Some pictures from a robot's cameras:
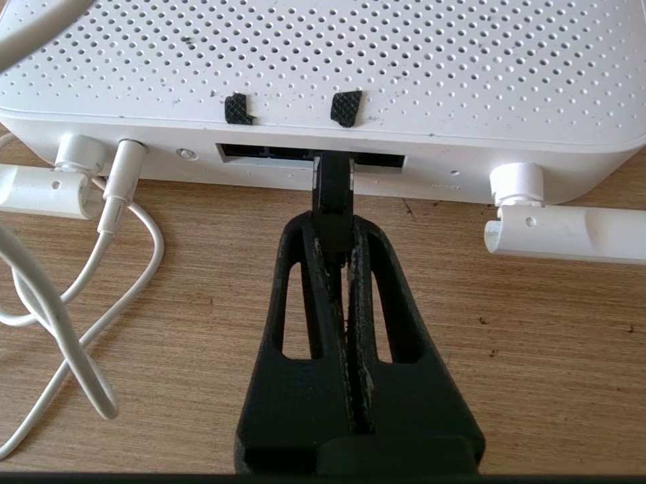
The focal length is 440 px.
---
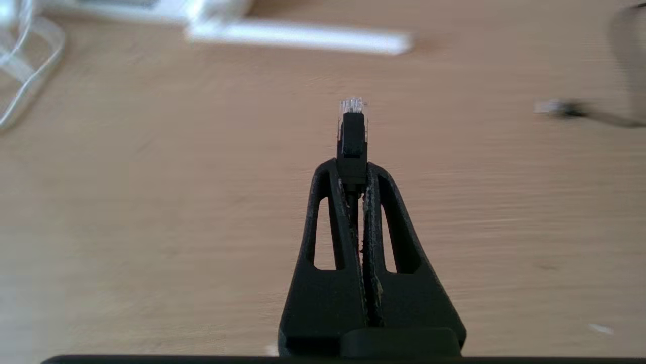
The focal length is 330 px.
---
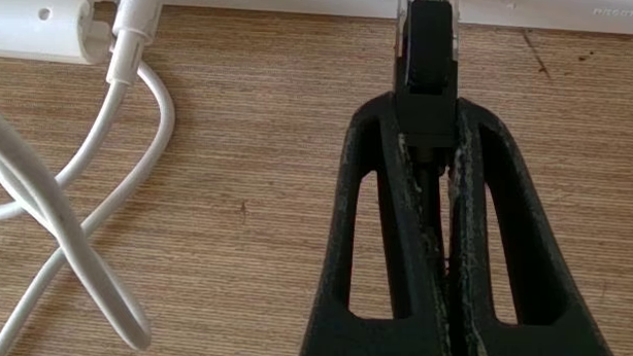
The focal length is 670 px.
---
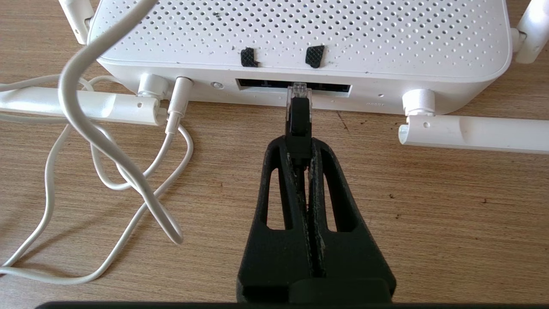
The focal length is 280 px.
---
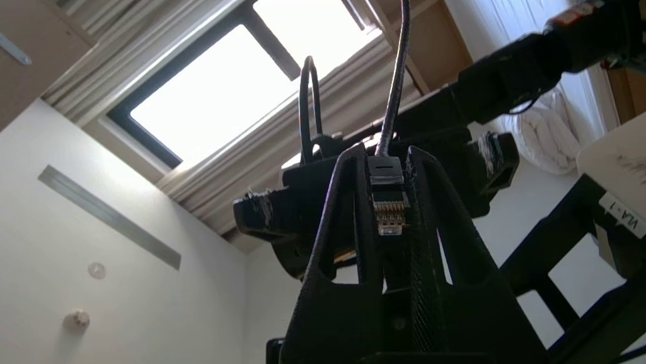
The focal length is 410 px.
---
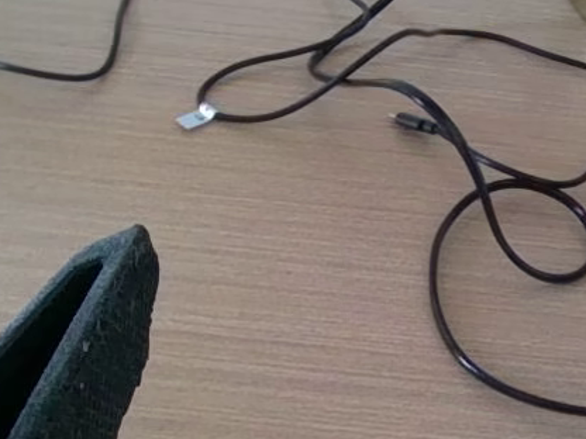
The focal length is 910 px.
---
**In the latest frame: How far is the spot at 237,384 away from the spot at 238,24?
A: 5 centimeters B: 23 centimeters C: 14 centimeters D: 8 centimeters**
B

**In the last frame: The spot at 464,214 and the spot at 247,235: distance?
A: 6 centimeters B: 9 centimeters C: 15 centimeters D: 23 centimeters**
B

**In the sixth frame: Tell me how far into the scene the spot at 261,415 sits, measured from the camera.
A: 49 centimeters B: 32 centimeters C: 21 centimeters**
B

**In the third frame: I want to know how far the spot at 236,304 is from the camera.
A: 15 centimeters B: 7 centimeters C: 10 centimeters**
A

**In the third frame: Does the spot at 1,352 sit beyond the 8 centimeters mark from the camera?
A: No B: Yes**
B

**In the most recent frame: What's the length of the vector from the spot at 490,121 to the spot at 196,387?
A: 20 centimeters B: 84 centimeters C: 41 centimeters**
A

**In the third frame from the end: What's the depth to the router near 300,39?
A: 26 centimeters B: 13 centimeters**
B

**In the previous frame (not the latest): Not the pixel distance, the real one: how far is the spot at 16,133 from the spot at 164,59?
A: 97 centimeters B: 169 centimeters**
A

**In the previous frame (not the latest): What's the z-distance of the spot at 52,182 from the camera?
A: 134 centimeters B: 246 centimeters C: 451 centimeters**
B

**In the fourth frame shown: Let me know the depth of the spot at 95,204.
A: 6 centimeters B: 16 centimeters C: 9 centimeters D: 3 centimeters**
B

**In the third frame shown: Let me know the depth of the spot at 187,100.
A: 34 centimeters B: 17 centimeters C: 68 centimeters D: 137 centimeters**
B

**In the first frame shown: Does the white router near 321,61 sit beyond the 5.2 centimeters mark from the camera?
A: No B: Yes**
B

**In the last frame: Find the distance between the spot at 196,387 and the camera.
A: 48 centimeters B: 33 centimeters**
B

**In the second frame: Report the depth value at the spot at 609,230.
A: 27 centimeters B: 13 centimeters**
A

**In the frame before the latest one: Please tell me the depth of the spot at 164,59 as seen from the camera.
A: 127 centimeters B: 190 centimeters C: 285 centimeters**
C

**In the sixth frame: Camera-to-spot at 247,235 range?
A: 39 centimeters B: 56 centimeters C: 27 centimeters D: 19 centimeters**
A

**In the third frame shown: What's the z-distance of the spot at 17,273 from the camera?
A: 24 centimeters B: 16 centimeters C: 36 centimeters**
B

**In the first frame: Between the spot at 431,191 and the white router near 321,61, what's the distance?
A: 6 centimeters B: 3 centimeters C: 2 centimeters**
A

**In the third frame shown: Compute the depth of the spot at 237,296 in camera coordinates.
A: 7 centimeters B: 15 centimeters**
B

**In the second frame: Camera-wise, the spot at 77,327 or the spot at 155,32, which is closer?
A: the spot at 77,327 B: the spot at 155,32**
A

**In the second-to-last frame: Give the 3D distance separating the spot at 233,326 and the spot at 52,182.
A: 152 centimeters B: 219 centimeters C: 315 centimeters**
A

